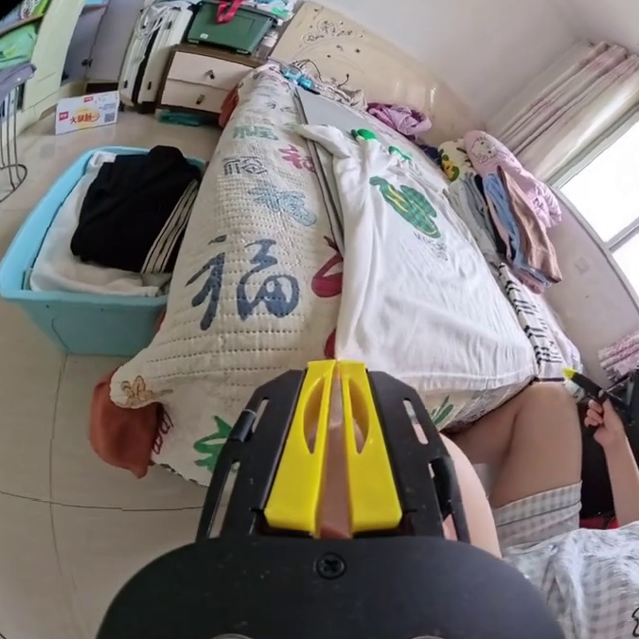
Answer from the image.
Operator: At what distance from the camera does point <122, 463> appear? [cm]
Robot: 28.2 centimeters.
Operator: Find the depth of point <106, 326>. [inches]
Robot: 16.3 inches.
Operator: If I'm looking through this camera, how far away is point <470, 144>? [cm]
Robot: 158.3 centimeters.
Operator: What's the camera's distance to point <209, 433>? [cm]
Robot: 22.8 centimeters.
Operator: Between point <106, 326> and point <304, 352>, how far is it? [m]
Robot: 0.439 meters.
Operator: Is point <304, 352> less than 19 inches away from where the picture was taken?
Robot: Yes.
